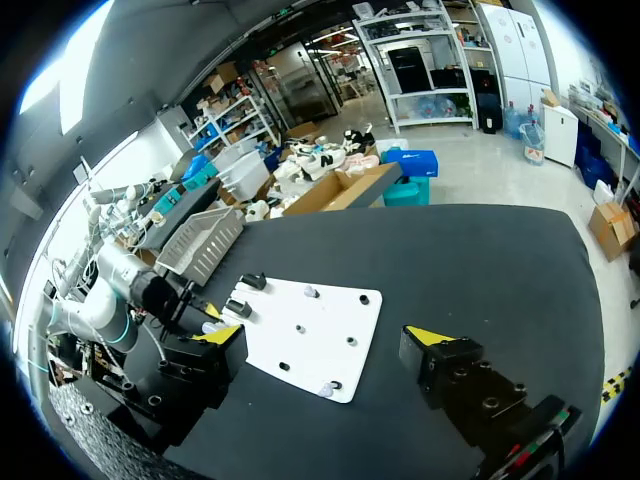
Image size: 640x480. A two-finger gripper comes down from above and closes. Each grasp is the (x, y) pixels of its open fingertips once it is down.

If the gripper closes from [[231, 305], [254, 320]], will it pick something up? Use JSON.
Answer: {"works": true}

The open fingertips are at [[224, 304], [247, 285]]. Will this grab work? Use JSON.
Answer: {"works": false, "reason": "misses"}

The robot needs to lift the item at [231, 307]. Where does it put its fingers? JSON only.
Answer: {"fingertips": [[236, 327], [252, 296]]}

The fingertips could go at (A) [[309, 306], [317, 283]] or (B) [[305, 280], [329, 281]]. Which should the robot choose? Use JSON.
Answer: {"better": "A", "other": "misses"}

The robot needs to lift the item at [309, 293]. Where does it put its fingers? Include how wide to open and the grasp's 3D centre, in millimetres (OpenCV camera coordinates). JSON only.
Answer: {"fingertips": [[310, 304], [315, 284]], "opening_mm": 35, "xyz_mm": [-18, 67, 321]}

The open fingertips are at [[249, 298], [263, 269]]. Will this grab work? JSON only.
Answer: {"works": true}

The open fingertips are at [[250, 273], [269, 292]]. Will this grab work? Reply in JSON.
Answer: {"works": true}

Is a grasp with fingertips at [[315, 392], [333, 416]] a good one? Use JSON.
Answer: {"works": false, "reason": "slips"}

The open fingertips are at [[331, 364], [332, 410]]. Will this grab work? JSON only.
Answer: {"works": false, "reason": "slips"}

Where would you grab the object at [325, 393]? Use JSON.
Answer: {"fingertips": [[321, 378], [340, 400]]}

